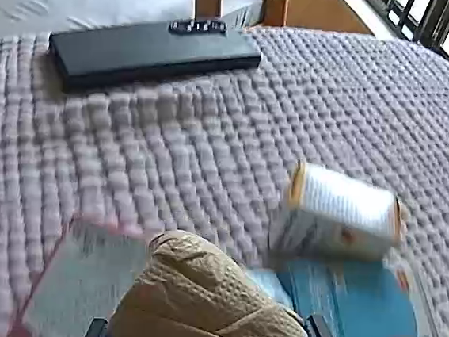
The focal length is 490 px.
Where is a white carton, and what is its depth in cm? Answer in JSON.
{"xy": [339, 213], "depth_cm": 23.9}
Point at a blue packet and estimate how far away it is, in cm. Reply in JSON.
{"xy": [359, 312], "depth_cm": 22.4}
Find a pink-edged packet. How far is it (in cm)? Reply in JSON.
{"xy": [70, 304], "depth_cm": 19.8}
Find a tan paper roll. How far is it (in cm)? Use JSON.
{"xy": [208, 328], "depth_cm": 10.1}
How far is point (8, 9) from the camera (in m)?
1.191
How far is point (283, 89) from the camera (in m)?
0.372
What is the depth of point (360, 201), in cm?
24.7
